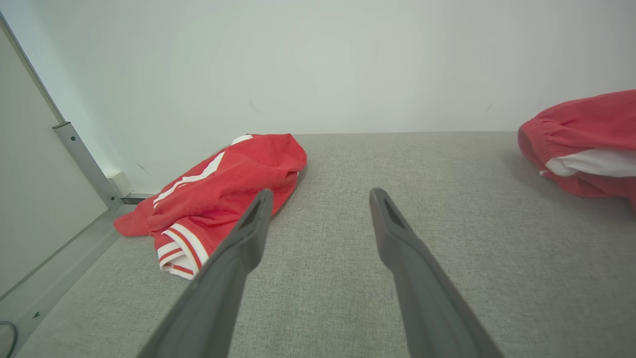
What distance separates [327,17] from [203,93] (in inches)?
14.98

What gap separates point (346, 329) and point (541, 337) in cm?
13.2

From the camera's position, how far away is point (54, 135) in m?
0.642

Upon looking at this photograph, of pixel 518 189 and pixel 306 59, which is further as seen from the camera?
pixel 306 59

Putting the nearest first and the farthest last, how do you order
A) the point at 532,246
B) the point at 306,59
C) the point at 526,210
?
the point at 532,246
the point at 526,210
the point at 306,59

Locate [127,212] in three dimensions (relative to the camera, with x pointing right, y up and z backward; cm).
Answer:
(-67.8, -7.6, -83.3)

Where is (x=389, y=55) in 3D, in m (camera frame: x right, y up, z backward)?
(0.158, 0.305, -0.542)

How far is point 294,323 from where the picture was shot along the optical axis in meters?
0.187

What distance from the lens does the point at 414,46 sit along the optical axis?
1.722 ft

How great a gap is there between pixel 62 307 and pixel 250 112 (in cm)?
55.9

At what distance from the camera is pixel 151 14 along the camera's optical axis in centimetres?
57.3

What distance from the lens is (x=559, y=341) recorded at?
0.152 metres

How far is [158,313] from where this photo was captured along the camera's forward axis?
205 mm

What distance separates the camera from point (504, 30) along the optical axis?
0.482 metres

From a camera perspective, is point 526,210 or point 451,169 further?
point 451,169

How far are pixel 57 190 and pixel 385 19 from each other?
975 millimetres

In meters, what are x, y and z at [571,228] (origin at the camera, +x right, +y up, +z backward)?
(0.234, -0.035, -0.216)

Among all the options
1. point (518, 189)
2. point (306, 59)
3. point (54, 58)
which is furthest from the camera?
point (54, 58)

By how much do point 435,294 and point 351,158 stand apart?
314 mm

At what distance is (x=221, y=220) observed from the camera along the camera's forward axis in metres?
0.244

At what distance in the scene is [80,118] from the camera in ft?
2.542

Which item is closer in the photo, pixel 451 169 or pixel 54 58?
pixel 451 169

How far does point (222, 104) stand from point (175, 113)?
0.163 meters
